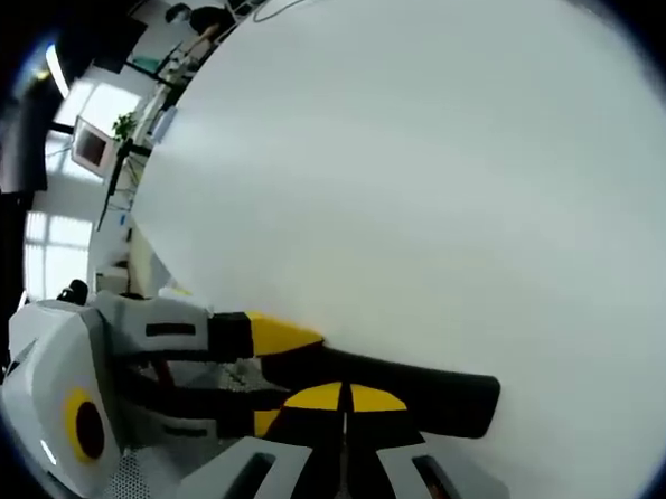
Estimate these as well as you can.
Say whether the point at (179, 150) is located less than 0.62 meters from the camera that shot this. (Y/N)
Answer: Y
farther from camera: the point at (166, 259) or the point at (390, 76)?
Answer: Seen from the camera, of the point at (166, 259) and the point at (390, 76) the further one is the point at (166, 259).
What is the distance between the camera and the point at (291, 182)? Use metres.
Answer: The z-distance from the camera to the point at (291, 182) is 0.184 meters.
What's the camera depth reading for the point at (348, 157)? Use metres.
Answer: The camera sees the point at (348, 157) at a depth of 0.161 meters.
Tell me how much more distant the point at (340, 154) is than the point at (486, 317). Use metres.
Answer: Along the viewing axis, the point at (340, 154) lies beyond the point at (486, 317) by 0.062 meters.
